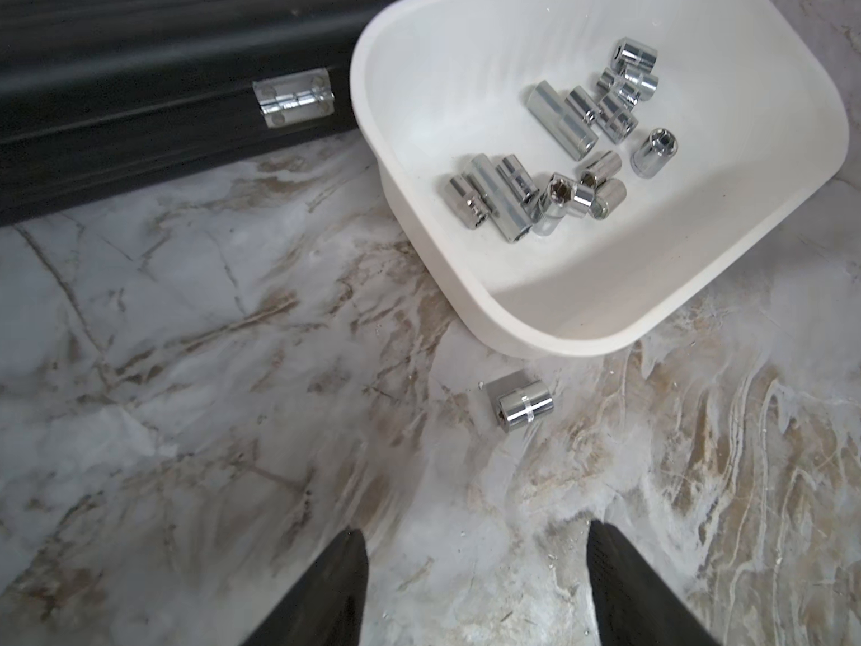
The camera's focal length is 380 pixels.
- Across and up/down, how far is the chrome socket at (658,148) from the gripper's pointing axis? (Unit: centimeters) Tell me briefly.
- Go 11.2 centimeters right and 7.7 centimeters up.
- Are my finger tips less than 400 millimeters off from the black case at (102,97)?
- yes
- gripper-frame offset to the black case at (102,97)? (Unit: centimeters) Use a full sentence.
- It's 13.7 centimeters left, 9.7 centimeters up and 9.6 centimeters forward in the gripper's frame.
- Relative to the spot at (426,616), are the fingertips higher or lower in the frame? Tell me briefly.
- In the frame, the fingertips appear higher than the spot at (426,616).
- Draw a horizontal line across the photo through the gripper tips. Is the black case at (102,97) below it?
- No.
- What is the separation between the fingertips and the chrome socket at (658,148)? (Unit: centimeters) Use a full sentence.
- The Euclidean distance from the gripper fingertips to the chrome socket at (658,148) is 23.8 centimeters.
